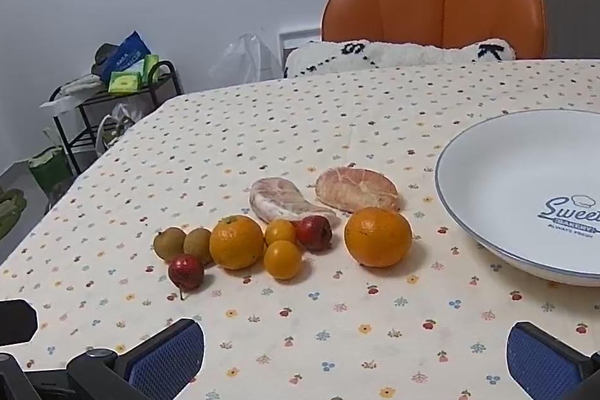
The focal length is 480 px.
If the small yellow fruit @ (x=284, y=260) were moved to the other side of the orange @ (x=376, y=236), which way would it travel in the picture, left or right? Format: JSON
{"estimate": "right"}

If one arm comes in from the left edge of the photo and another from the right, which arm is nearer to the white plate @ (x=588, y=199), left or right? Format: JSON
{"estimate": "right"}

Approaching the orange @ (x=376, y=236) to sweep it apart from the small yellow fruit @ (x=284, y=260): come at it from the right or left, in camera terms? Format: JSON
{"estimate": "left"}

